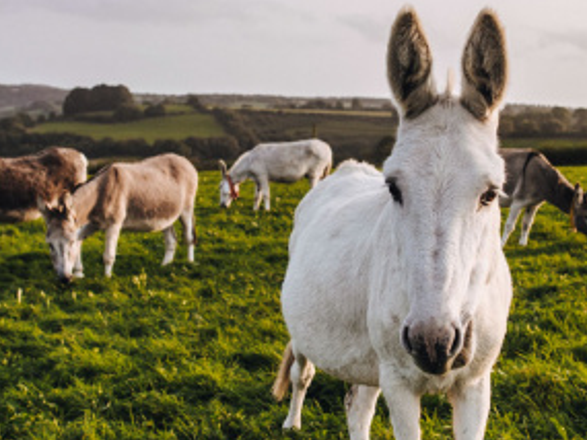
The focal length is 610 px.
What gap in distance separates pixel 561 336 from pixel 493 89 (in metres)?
5.54

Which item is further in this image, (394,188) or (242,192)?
(242,192)

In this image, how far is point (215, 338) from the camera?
8456mm

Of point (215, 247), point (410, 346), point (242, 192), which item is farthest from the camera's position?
point (242, 192)

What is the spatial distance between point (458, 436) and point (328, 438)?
6.80 ft

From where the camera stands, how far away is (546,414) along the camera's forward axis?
5.82 m

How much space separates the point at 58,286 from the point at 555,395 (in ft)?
28.1

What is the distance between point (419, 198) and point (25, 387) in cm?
583

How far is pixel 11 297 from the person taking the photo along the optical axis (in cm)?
1093

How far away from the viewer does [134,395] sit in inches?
271

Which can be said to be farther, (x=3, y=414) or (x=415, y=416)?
(x=3, y=414)

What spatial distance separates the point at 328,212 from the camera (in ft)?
17.0

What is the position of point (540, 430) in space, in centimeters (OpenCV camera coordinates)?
(225, 185, 559)

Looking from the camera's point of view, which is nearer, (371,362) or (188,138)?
(371,362)

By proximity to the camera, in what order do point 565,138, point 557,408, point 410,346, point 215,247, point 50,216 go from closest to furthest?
1. point 410,346
2. point 557,408
3. point 50,216
4. point 215,247
5. point 565,138

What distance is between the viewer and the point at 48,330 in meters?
9.40

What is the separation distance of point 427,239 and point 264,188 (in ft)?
50.5

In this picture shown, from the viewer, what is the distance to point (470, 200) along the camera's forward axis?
3039 mm

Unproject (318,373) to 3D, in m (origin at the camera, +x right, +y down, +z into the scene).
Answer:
(0.32, 1.64, 7.05)

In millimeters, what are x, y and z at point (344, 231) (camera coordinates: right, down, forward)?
(412, 54, 4594)

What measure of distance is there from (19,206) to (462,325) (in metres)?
12.8

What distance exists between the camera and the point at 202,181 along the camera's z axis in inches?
971

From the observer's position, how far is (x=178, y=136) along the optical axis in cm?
4328
